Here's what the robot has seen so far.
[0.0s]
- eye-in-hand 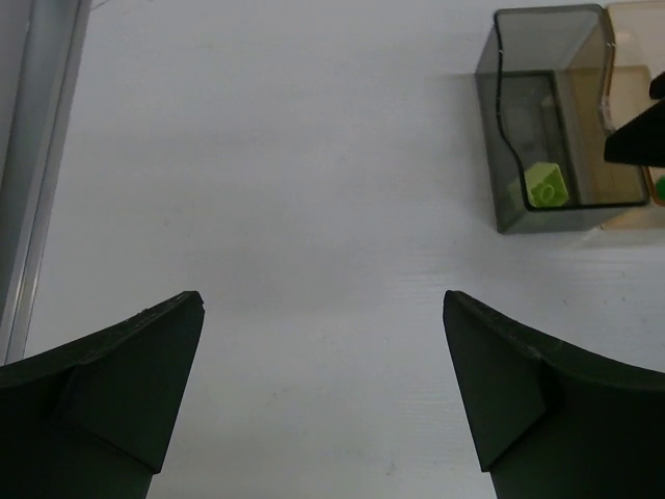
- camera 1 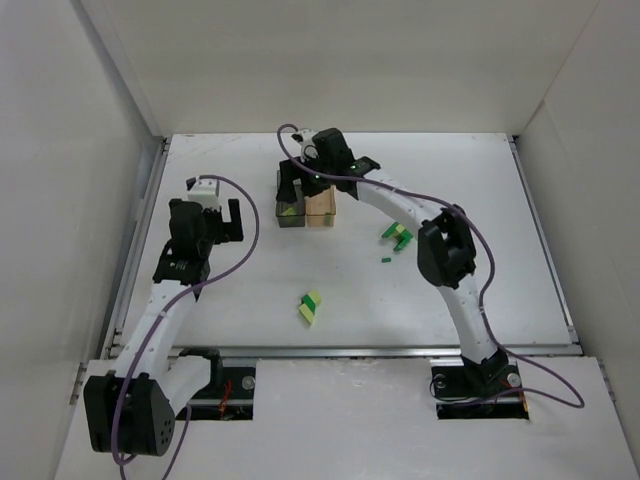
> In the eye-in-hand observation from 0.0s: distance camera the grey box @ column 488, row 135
approx. 33.4 cm
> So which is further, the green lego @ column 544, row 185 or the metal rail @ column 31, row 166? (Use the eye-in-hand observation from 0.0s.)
the metal rail
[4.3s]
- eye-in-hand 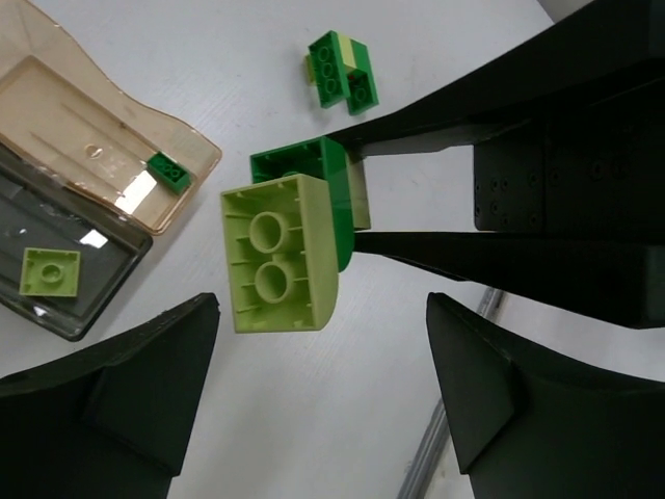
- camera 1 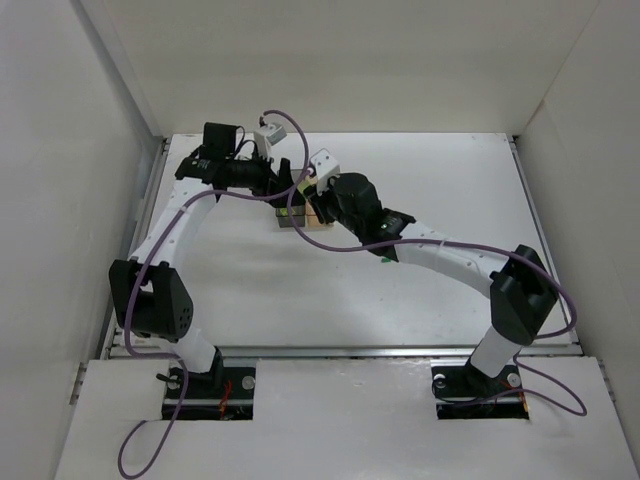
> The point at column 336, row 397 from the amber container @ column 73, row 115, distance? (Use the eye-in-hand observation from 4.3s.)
approx. 32.7 cm
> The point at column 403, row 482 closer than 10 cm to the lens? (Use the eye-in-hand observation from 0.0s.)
no
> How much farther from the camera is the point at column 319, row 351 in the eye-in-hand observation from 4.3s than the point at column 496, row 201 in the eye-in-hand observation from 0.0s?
6.4 cm
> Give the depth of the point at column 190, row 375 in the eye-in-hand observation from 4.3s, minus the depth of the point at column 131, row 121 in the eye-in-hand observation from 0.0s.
-24.1 cm
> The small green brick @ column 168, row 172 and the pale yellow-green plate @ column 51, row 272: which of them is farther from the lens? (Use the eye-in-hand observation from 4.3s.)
the small green brick
